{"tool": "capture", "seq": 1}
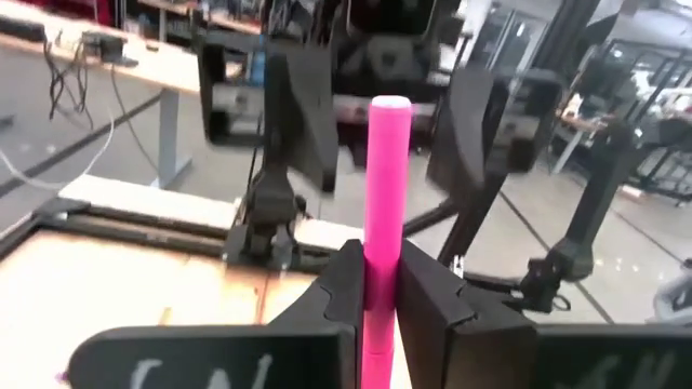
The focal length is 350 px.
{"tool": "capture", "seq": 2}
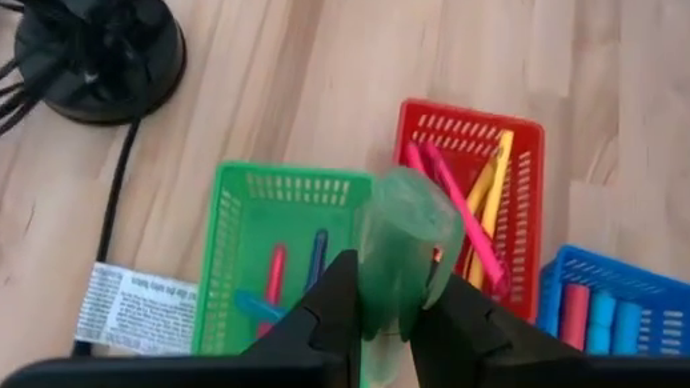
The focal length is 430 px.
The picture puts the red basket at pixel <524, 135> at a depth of 1 foot.
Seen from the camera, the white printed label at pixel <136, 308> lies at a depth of 1 foot.
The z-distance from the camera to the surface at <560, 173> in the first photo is 17 feet.
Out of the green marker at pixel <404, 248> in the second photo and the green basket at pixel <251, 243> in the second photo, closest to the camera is the green marker.
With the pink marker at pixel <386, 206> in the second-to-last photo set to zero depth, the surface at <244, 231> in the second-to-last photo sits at 2 feet.
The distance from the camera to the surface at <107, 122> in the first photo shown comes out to 9 feet.
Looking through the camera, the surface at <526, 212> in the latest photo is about 1 foot away.
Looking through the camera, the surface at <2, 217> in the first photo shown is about 5 feet away.
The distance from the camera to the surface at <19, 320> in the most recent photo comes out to 1 foot.
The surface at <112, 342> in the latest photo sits 1 foot from the camera.
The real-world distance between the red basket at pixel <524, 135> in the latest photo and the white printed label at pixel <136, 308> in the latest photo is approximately 1 foot.
